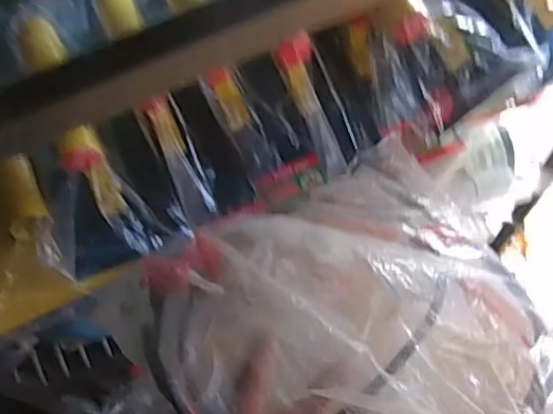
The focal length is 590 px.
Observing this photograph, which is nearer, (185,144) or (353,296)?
(353,296)

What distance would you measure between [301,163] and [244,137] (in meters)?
0.06

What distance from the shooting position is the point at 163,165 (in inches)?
21.62

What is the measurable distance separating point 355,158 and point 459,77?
112 millimetres

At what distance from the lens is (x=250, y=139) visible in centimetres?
56.6

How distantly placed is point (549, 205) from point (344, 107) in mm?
838

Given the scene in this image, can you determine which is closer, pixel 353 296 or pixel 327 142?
pixel 353 296

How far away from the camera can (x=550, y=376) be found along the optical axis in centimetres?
38.6

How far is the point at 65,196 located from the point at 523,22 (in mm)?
416

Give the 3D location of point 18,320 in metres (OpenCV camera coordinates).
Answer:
(-0.230, 0.103, 0.521)

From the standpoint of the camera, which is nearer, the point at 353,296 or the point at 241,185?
the point at 353,296

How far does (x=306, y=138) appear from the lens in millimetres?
563

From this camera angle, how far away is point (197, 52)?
35.1cm

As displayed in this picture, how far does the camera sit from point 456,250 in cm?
46.8

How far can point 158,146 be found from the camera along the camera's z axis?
0.54 m

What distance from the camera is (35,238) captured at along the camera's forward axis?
520mm

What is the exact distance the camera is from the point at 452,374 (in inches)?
14.75

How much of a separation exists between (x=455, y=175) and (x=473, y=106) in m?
0.23

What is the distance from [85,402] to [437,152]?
649 mm

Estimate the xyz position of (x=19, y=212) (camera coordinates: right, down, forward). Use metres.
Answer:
(-0.225, 0.008, 0.531)

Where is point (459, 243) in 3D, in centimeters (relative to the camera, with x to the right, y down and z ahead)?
(14.7, 3.1, 47.2)
